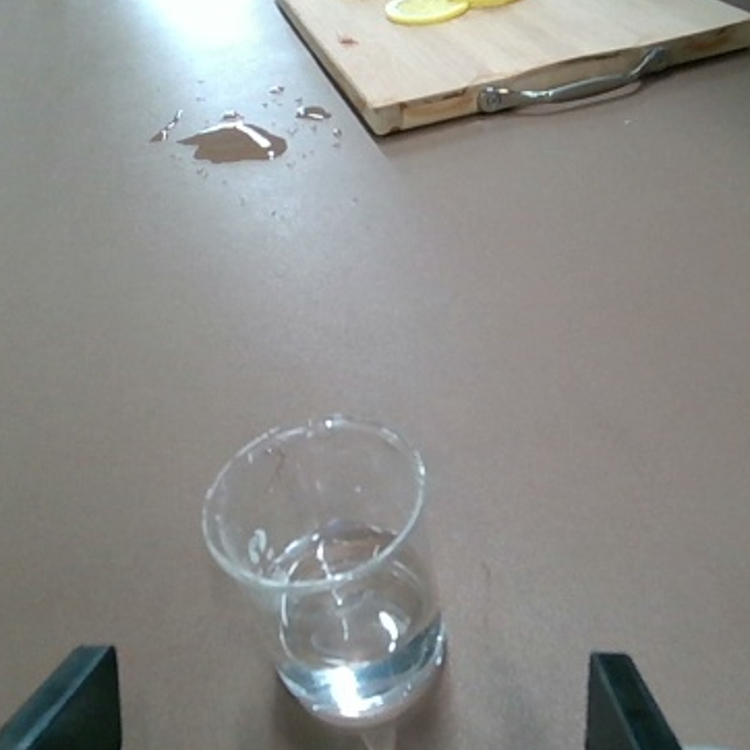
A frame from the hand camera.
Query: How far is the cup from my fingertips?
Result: approximately 6.6cm
